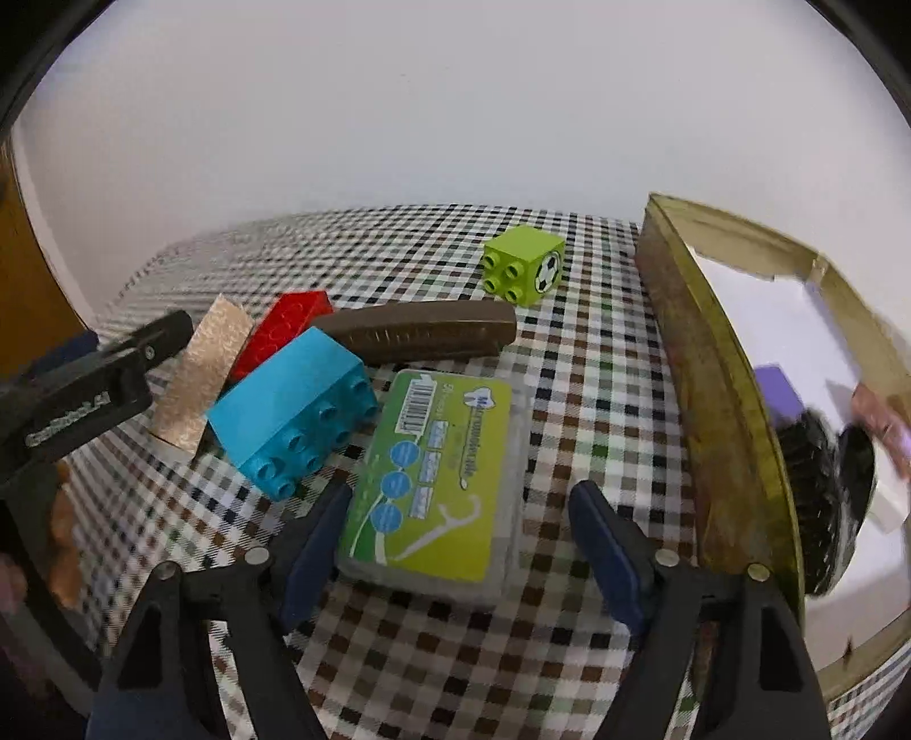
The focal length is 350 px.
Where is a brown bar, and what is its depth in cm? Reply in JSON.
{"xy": [422, 330], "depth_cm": 14.2}
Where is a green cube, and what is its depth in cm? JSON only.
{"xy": [523, 260], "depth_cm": 15.7}
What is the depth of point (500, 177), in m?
0.27
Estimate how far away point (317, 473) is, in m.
0.13
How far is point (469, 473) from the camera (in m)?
0.10
